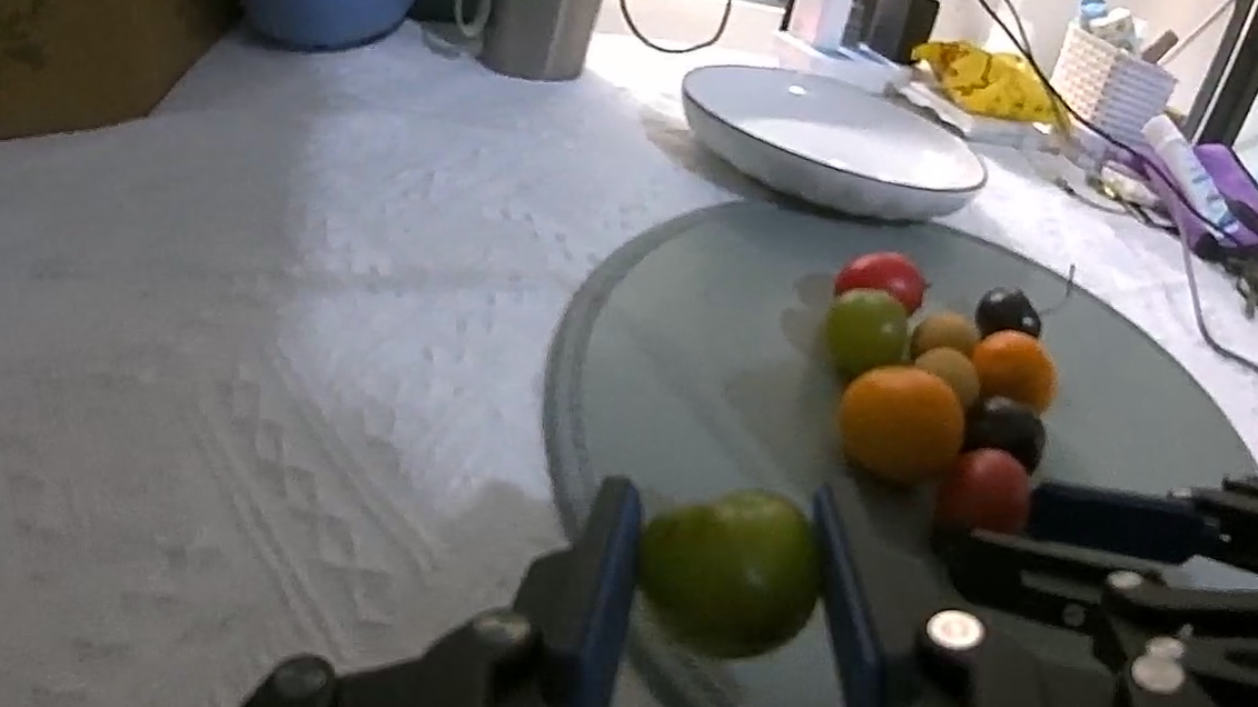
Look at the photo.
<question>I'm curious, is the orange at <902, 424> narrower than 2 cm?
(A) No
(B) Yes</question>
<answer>A</answer>
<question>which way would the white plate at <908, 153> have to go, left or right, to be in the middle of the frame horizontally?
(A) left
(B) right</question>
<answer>A</answer>
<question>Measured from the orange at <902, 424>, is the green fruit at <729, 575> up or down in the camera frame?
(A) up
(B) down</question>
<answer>B</answer>
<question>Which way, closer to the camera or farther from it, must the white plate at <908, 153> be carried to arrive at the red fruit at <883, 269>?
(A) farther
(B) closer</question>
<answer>B</answer>
